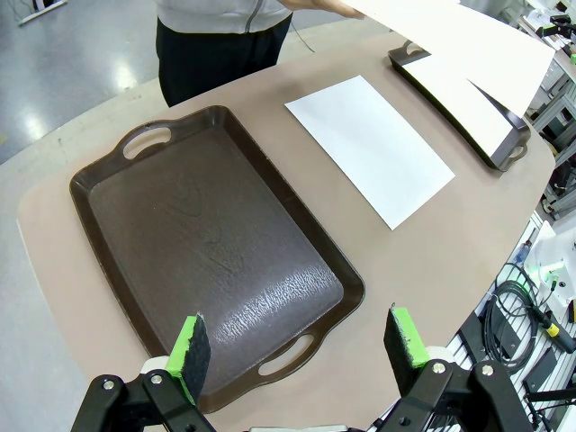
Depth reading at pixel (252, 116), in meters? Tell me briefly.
Relative to the camera, pixel (252, 116) sits at a depth of 0.551 m.
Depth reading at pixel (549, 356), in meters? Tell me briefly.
The z-distance from the camera to pixel (549, 356) is 0.608 m.
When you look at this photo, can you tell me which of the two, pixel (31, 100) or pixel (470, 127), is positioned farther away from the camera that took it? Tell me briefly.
Of pixel (31, 100) and pixel (470, 127), the one with the larger depth is pixel (31, 100).
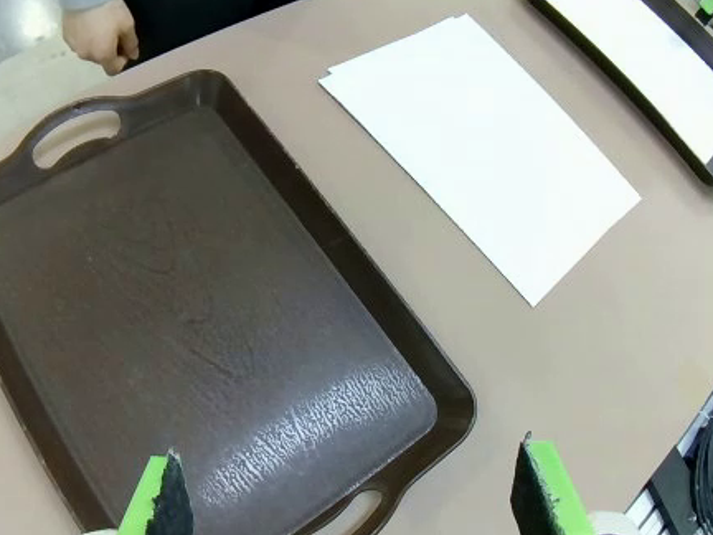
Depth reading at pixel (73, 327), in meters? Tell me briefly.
Relative to the camera, pixel (73, 327) sits at a depth of 0.414 m.
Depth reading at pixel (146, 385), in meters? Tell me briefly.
The z-distance from the camera to pixel (146, 385) is 0.410 m.
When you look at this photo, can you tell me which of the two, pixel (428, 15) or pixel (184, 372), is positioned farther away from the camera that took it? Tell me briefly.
Of pixel (428, 15) and pixel (184, 372), the one with the larger depth is pixel (428, 15).
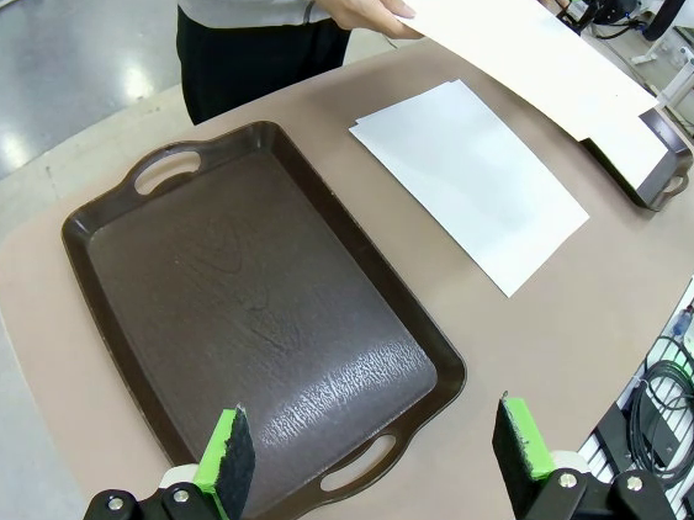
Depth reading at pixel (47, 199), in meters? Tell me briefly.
Relative to the camera, pixel (47, 199) sits at a depth of 1.421 m.
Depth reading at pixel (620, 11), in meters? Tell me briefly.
The z-distance from the camera to pixel (620, 11) is 0.423 m.
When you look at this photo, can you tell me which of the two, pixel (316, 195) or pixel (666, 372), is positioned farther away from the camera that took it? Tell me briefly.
Of pixel (316, 195) and pixel (666, 372), the one with the larger depth is pixel (666, 372).
